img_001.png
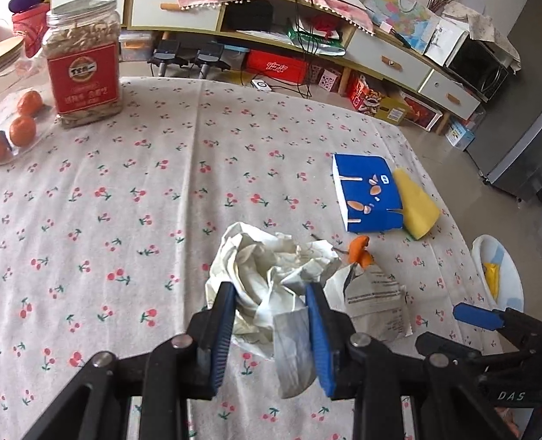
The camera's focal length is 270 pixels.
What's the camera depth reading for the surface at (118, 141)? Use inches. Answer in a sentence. That's 10.0 inches.
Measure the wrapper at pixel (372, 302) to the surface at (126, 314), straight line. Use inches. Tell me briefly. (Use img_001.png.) roughly 7.5 inches
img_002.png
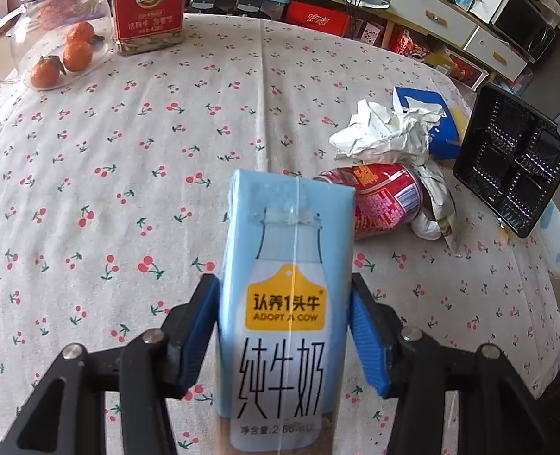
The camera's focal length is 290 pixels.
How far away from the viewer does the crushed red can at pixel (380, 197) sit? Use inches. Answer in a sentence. The camera is 8.2 inches from the crushed red can at pixel (380, 197).
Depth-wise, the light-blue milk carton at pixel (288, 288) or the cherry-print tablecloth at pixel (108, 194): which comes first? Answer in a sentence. The light-blue milk carton is nearer.
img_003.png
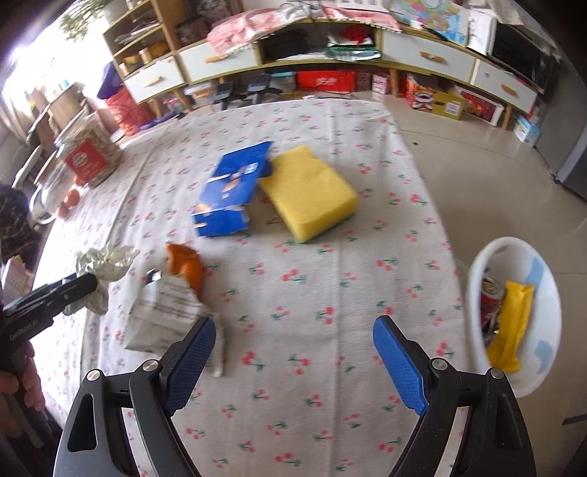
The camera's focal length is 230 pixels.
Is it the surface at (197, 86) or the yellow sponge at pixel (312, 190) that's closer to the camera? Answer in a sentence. That's the yellow sponge at pixel (312, 190).
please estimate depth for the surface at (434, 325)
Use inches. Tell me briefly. Looks like 6.1 inches.
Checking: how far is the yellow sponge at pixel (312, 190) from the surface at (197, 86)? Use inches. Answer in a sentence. The distance is about 46.9 inches.
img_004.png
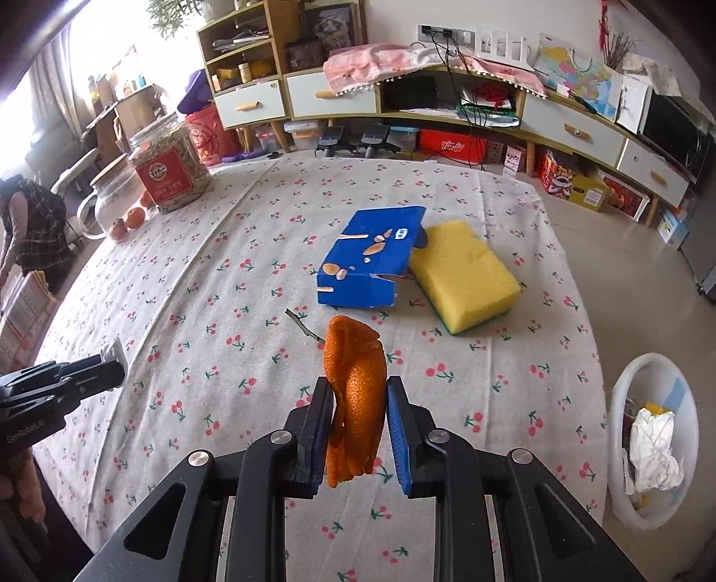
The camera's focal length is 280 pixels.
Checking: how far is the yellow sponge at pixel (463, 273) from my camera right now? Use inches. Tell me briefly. Approximately 7.2 inches.
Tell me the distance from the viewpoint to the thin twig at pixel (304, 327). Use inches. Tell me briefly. About 8.2 inches from the camera.
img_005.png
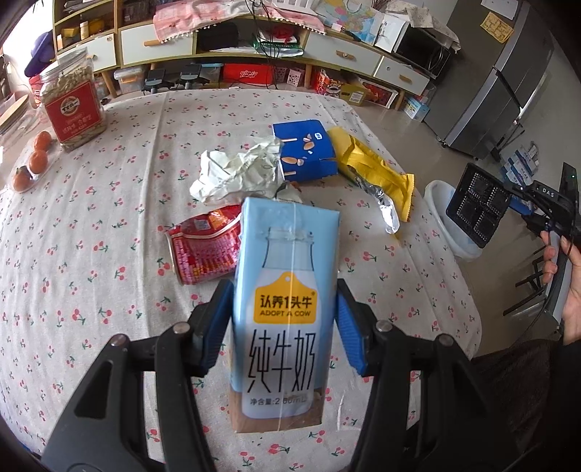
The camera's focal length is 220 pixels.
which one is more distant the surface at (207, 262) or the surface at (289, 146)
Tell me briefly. Farther: the surface at (289, 146)
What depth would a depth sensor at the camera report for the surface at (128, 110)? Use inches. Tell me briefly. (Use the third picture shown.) Roughly 34.8 inches.
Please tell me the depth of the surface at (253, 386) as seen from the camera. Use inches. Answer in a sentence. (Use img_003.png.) I'd say 6.0 inches.
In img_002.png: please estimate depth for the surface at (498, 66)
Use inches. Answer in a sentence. I'd estimate 40.2 inches.
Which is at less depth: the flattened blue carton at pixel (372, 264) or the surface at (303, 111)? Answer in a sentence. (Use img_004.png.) That would be the flattened blue carton at pixel (372, 264).
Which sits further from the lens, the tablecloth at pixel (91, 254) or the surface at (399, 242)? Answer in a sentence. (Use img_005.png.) The surface at (399, 242), it's more distant.
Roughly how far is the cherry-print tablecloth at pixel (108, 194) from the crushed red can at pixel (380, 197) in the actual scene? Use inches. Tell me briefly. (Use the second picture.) ~8.1 inches
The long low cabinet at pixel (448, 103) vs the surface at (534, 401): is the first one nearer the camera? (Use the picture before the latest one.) no
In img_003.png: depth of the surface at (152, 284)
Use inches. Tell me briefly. 6.4 inches, roughly.
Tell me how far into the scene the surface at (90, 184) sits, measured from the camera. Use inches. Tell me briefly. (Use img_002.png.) About 7.3 inches.
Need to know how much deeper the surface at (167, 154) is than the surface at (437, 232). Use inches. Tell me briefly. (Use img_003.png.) Roughly 4.0 inches.
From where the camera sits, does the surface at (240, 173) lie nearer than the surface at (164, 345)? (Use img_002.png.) no
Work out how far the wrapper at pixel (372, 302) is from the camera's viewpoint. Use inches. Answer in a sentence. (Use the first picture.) I'd say 7.8 inches.
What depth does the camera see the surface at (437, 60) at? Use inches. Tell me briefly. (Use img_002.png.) Around 39.9 inches.
